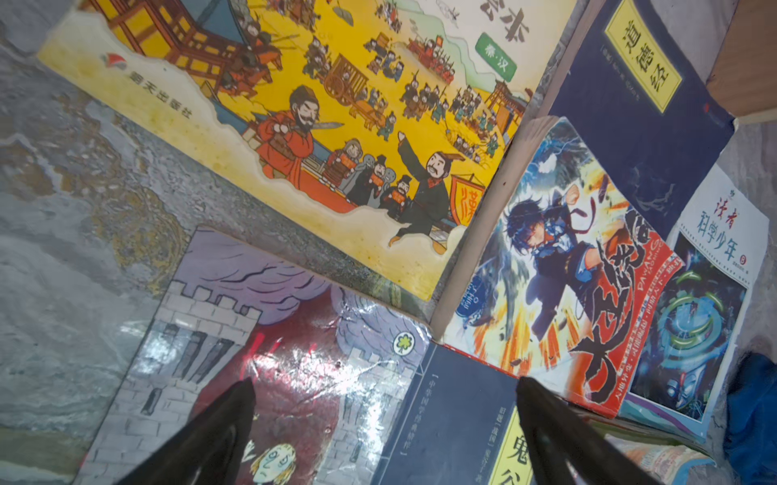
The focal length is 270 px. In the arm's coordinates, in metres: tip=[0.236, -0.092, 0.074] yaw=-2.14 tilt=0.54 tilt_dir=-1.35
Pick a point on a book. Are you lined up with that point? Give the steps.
Book: at (694, 300)
Going straight down, the gripper lands at: (346, 330)
Gap right in the picture ≈ 0.378 m
Gap up in the picture ≈ -0.030 m (measured in the arm's xy plane; from this camera angle, the point appears above the landing spot)
Picture right, in the arm's axes = (cos(yaw), sin(yaw)) = (cos(-2.14), sin(-2.14)) = (-0.539, -0.842)
Picture up, in the arm's axes = (-sin(yaw), cos(yaw)) = (0.842, -0.539)
Move = gap right × picture right + gap up × picture up = 0.378 × (-0.539, -0.842) + (-0.030) × (0.842, -0.539) = (-0.229, -0.302) m
Target = tip + move = (0.236, -0.092) + (-0.229, -0.302) = (0.007, -0.394) m
Length of the move = √((-0.229)² + (-0.302)²) = 0.379 m
Lined up (within 0.02 m)? 0.379 ≥ 0.02, so no
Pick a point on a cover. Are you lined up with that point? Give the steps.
Cover: at (554, 314)
Going straight down, the gripper lands at: (346, 330)
Gap right in the picture ≈ 0.150 m
Gap up in the picture ≈ -0.011 m (measured in the arm's xy plane; from this camera angle, the point appears above the landing spot)
Picture right, in the arm's axes = (cos(yaw), sin(yaw)) = (cos(-2.14), sin(-2.14)) = (-0.539, -0.842)
Picture up, in the arm's axes = (-sin(yaw), cos(yaw)) = (0.842, -0.539)
Move = gap right × picture right + gap up × picture up = 0.150 × (-0.539, -0.842) + (-0.011) × (0.842, -0.539) = (-0.090, -0.120) m
Target = tip + move = (0.236, -0.092) + (-0.090, -0.120) = (0.146, -0.212) m
Length of the move = √((-0.090)² + (-0.120)²) = 0.150 m
Lined up (within 0.02 m)? 0.150 ≥ 0.02, so no
